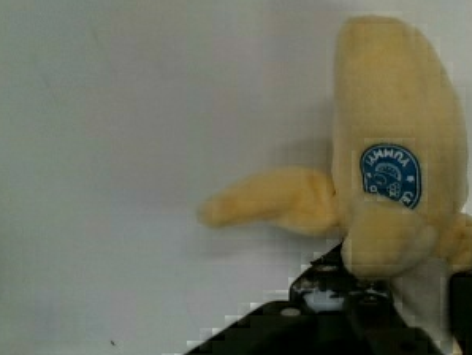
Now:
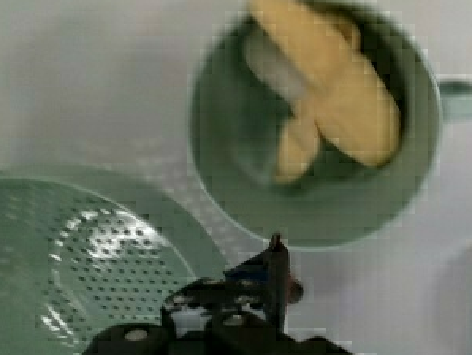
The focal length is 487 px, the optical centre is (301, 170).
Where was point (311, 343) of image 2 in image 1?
on the gripper
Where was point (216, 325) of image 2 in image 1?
on the gripper
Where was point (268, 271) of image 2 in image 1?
on the gripper
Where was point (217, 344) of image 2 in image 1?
on the gripper
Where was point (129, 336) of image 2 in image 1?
on the gripper
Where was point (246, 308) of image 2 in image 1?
on the gripper
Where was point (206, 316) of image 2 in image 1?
on the gripper
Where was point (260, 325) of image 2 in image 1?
on the gripper
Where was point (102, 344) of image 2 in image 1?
on the gripper
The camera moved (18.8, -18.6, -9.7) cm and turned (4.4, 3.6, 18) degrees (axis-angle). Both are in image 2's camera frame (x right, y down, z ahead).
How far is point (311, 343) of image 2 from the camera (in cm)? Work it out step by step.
Match in image 1: it moves with the camera, so can't triangulate
Estimated depth ≈ 8.7 cm
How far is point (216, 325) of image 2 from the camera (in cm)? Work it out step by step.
Match in image 1: it moves with the camera, so can't triangulate
Estimated depth ≈ 10.1 cm
